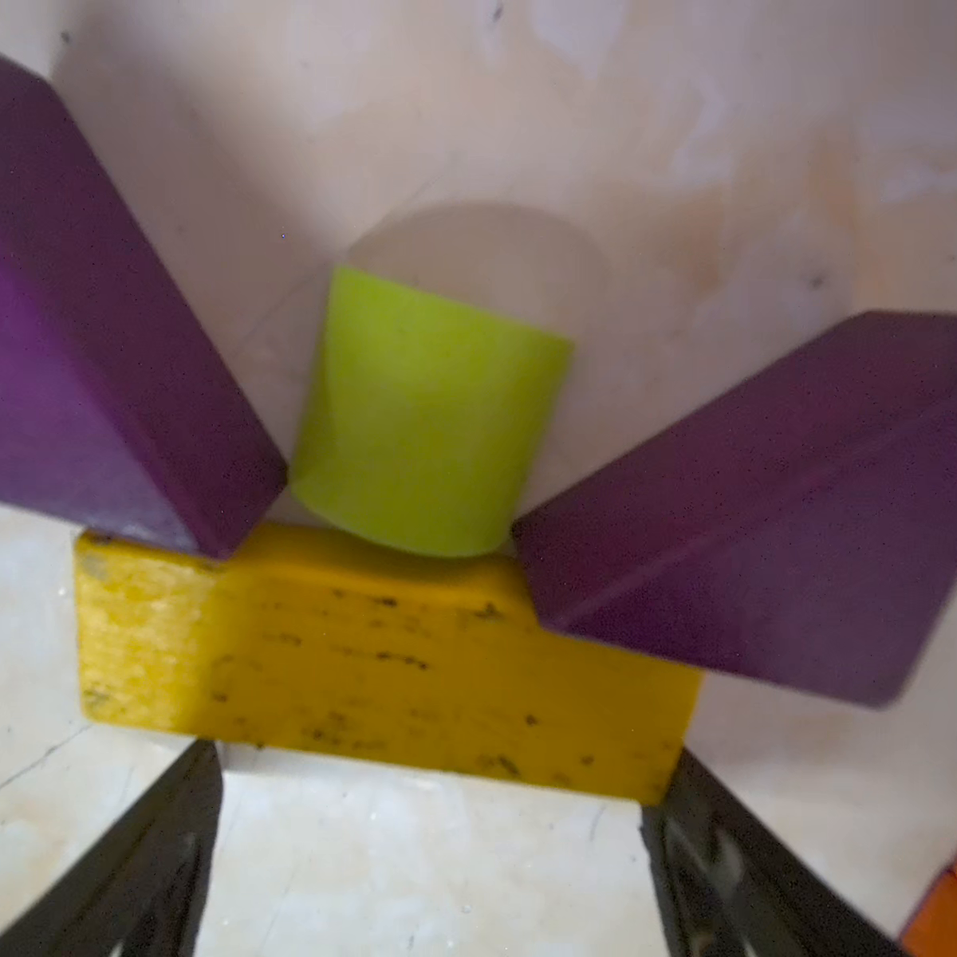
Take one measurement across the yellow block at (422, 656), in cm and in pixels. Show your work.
Physical size ≈ 8.9 cm
Edge pixels: (77, 605), (696, 698)
Size in pixels = sqrt((696 - 77)^2 + (698 - 605)^2) = 626 px
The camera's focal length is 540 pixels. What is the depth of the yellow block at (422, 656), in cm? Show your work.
Distance = focal length * physical size / size in pixels = 540 * 8.9 / 626 = 7.7 cm
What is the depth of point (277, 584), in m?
0.074
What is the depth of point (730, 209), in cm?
7.6
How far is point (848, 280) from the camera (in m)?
0.078
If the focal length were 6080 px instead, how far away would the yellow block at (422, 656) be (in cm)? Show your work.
Distance = focal length * physical size / size in pixels = 6080 * 8.9 / 626 = 86.4 cm
